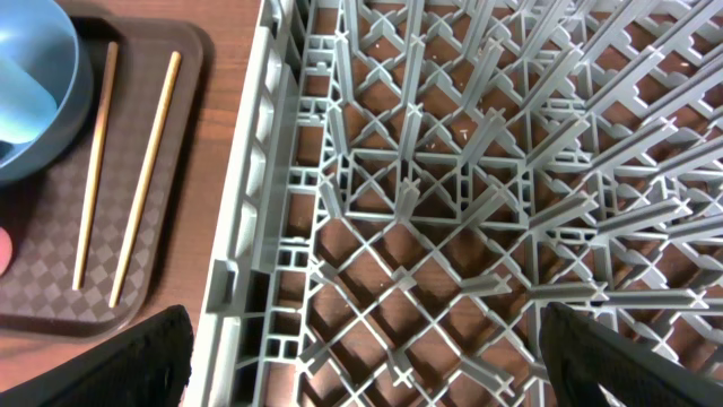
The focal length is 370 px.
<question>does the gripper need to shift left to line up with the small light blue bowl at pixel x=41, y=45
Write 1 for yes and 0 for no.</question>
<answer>1</answer>
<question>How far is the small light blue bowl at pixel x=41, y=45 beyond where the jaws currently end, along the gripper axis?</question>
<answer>311 mm forward.</answer>
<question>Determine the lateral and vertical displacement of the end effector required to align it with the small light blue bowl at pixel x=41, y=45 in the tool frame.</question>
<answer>311 mm left, then 62 mm up.</answer>
